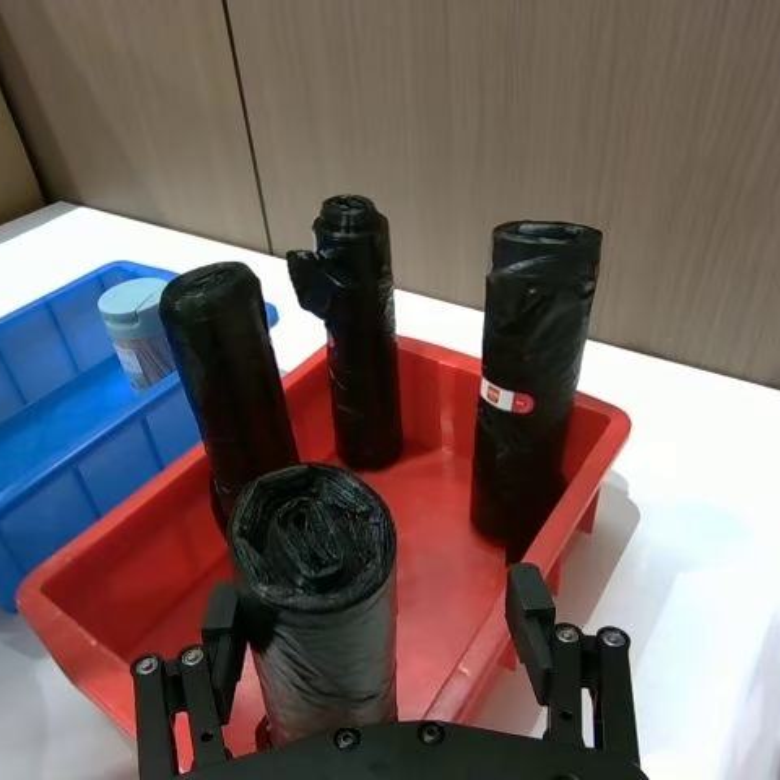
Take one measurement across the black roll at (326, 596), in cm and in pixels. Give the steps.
Physical size ≈ 3.9 cm
Edge pixels: (244, 614), (395, 581)
Apparent size = sqrt((395 - 244)^2 + (614 - 581)^2) = 155 px
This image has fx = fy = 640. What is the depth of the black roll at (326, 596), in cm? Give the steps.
Depth = focal length * physical size / apparent size = 640 * 3.9 / 155 = 16.1 cm
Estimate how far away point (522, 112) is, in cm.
43.3
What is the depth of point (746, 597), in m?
0.310
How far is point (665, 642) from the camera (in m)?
0.296
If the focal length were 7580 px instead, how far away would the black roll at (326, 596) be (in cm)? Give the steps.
Depth = focal length * physical size / apparent size = 7580 * 3.9 / 155 = 190.7 cm
